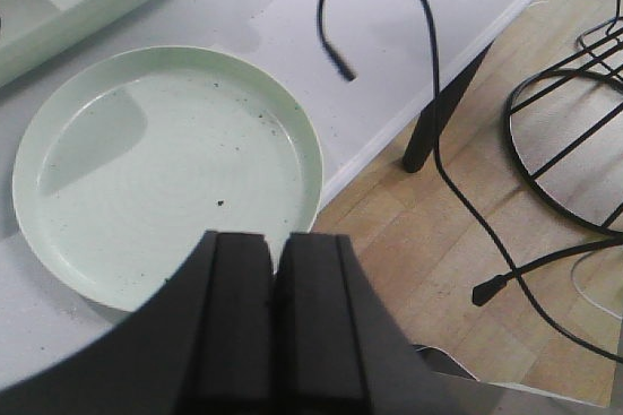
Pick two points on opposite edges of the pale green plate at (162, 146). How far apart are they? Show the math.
Physical size: about 18.2 cm
Edges: (19, 218), (307, 120)
Size in pixels = sqrt((307 - 19)^2 + (218 - 120)^2) = 304 px
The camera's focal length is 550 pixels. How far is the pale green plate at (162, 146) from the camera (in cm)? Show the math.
Distance = focal length * physical size / size in pixels = 550 * 18.2 / 304 = 32.9 cm
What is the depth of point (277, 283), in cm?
10.2
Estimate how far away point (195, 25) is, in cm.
42.4
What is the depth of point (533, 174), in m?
1.316
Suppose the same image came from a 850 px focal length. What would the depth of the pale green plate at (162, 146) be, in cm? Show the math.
Distance = focal length * physical size / size in pixels = 850 * 18.2 / 304 = 50.9 cm
